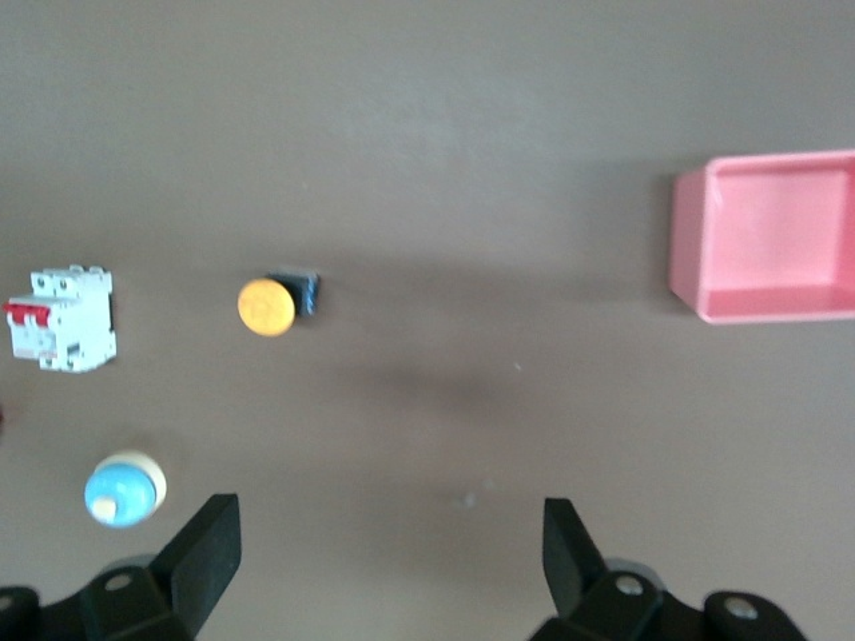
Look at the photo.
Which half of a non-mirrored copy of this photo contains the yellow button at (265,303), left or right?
left
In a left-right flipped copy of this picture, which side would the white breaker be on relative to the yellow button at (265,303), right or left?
right
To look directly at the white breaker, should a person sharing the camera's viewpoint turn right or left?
left
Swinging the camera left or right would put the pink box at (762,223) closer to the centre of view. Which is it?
right
